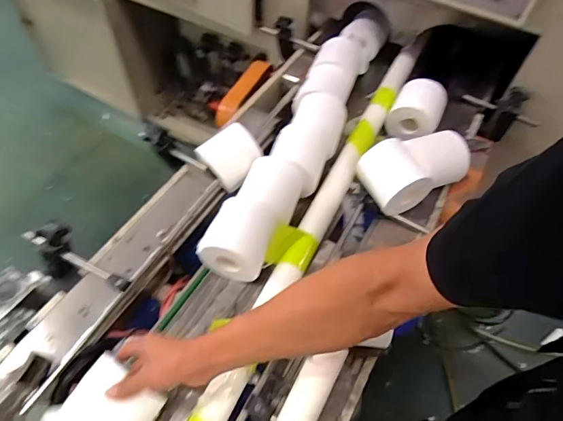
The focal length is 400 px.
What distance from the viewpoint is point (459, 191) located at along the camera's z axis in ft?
2.643

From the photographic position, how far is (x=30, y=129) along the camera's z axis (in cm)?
175.7

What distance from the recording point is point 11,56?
1700mm

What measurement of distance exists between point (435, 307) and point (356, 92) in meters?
0.751

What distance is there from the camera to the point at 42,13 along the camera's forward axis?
1525mm

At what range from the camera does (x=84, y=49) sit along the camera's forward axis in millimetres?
1579

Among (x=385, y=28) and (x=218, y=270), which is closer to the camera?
(x=218, y=270)

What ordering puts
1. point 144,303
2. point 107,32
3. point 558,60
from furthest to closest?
point 107,32 > point 558,60 > point 144,303

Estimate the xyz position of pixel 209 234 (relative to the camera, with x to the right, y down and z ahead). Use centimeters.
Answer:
(-11.6, 3.9, 64.2)

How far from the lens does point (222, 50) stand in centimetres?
141.3

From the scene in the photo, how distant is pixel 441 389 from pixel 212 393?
3.322 ft

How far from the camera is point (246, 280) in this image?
0.677 metres

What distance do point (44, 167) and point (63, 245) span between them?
1.067 m

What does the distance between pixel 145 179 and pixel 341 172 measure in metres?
1.042

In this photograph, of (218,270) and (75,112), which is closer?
(218,270)

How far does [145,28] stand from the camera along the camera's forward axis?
1442 mm

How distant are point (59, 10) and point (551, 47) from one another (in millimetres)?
1570

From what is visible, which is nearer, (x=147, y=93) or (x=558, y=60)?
(x=558, y=60)

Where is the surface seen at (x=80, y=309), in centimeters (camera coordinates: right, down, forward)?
(-32.4, 16.0, 63.9)

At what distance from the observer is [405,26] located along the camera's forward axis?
919mm

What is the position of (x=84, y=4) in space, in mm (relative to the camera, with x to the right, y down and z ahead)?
(-677, -710, 1366)

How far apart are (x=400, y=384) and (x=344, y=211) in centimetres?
79.3

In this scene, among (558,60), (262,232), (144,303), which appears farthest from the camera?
(558,60)
